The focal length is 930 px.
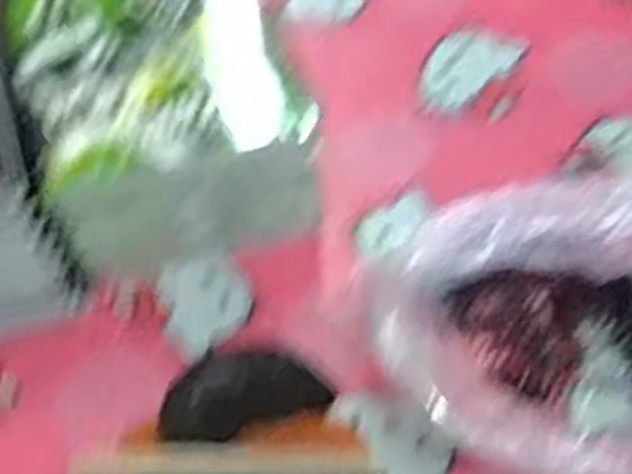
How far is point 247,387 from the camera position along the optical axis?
545 mm

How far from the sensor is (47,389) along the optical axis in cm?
56.0

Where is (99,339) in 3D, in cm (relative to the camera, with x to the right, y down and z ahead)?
(-13.8, 6.5, 57.8)

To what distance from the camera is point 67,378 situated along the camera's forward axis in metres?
0.565

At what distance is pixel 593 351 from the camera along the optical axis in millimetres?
580

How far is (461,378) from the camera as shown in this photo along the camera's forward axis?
527mm

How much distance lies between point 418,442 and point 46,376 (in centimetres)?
23.2

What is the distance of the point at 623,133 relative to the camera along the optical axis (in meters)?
0.663

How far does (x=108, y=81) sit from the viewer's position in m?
0.549

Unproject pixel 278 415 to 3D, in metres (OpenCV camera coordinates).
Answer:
(-0.023, 0.107, 0.544)

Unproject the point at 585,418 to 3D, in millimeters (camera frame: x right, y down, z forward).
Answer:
(163, 111, 560)

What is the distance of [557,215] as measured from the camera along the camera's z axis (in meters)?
0.507

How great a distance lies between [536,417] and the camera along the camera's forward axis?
53.2 cm
